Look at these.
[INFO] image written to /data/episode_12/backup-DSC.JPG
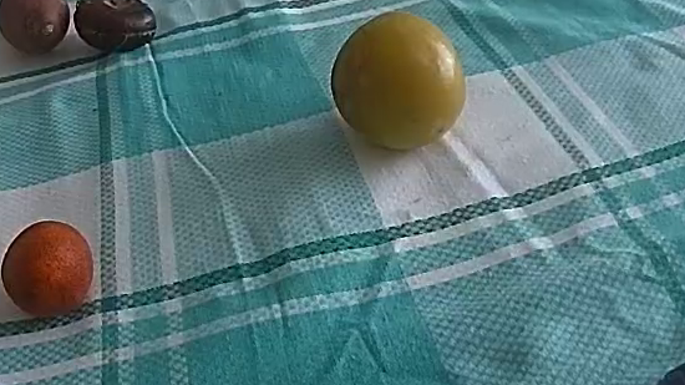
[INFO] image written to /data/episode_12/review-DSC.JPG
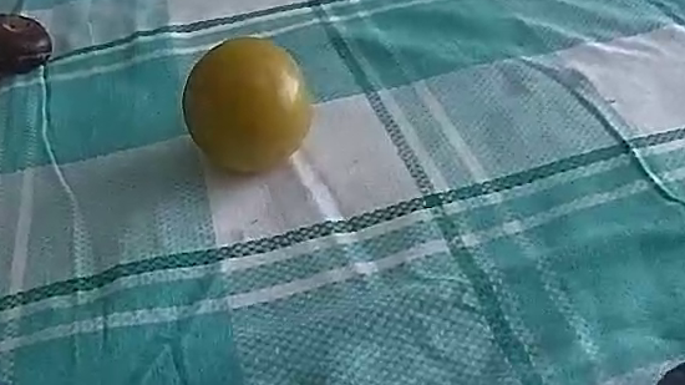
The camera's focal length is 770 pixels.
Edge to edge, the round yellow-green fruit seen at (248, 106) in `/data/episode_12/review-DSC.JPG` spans 48 mm.
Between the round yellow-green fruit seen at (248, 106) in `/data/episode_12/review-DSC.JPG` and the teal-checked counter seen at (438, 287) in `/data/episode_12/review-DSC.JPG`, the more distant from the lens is the round yellow-green fruit.
